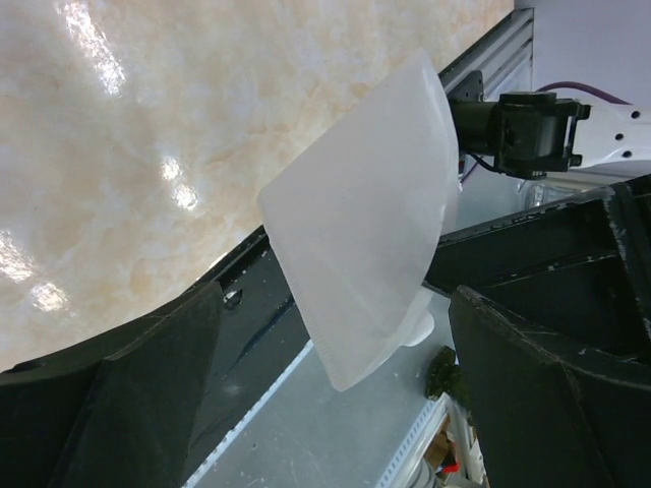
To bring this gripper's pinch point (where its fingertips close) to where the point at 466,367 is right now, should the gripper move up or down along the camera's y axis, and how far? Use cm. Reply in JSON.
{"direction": "down", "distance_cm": 2.1}

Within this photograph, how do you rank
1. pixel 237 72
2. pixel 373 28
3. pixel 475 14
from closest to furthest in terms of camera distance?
pixel 237 72 → pixel 373 28 → pixel 475 14

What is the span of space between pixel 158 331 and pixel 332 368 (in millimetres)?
93

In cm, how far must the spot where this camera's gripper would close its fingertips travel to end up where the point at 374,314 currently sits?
2.9

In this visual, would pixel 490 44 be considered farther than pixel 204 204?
Yes

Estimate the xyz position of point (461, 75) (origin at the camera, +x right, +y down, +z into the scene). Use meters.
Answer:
(0.165, -0.214, 0.500)

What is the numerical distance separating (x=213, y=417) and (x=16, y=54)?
0.27m

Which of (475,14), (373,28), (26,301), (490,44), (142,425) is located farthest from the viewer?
(490,44)

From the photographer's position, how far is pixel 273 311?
34.9cm

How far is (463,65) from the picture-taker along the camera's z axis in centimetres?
50.2

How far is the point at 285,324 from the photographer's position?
0.36 metres

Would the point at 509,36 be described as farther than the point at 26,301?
Yes

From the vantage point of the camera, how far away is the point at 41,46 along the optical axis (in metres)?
0.19

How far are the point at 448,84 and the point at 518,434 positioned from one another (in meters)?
0.46

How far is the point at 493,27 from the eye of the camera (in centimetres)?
56.2

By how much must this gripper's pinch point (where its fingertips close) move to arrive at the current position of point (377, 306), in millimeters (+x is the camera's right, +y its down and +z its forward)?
(19, 7, 19)

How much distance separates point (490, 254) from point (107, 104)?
211 mm

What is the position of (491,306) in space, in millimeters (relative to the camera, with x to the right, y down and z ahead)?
(48, 18, 117)

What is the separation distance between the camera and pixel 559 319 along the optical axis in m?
0.15

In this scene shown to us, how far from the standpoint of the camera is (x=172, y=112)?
24.4 centimetres

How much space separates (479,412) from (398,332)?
0.06 metres

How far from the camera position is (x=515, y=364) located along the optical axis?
3.70 inches

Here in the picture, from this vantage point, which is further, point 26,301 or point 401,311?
point 26,301

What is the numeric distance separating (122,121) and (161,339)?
0.17 metres

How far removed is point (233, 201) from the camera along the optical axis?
0.29 meters

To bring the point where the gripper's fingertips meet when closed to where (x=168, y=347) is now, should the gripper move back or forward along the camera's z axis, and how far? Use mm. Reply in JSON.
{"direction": "back", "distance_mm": 46}

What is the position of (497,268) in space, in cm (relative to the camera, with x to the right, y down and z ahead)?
(6.7, 1.0, 15.8)
